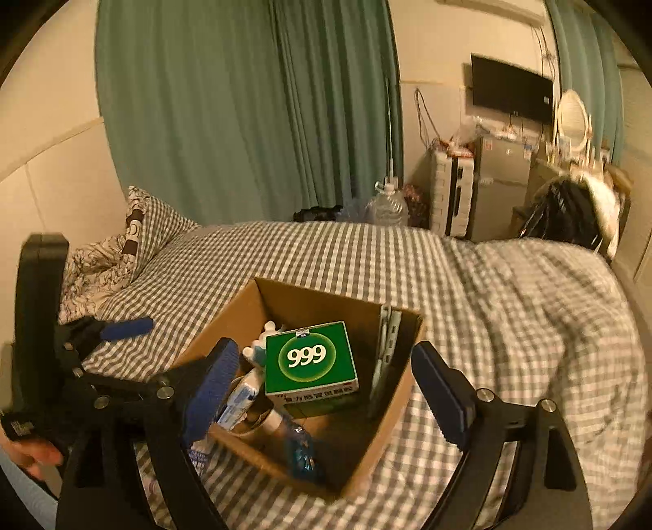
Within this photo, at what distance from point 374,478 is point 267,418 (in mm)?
137

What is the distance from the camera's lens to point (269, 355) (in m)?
0.257

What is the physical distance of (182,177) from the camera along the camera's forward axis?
976mm

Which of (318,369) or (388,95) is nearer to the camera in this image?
(318,369)

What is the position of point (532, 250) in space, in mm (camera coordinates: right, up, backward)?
(456, 51, -413)

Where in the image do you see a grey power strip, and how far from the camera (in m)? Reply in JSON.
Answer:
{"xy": [385, 347], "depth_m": 0.233}

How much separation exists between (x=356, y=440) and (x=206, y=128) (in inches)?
54.35

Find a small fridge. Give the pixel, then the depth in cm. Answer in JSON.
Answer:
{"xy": [501, 184], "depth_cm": 130.9}

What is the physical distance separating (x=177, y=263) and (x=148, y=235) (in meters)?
0.134

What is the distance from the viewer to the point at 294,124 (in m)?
1.860

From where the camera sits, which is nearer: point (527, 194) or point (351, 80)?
point (527, 194)

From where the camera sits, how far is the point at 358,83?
1.577m

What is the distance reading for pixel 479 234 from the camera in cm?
156.0

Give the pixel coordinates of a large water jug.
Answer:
(385, 208)

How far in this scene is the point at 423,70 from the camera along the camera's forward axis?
4.352 ft

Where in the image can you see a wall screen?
(509,88)

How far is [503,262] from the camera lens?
1.349 feet

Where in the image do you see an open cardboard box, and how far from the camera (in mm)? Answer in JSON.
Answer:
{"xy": [353, 435], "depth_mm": 240}

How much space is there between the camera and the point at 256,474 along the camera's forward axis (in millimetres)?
210

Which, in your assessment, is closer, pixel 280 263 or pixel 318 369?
pixel 318 369

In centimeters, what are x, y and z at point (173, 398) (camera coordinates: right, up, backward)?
(-5.4, -4.5, -7.0)

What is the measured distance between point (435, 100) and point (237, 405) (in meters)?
2.100
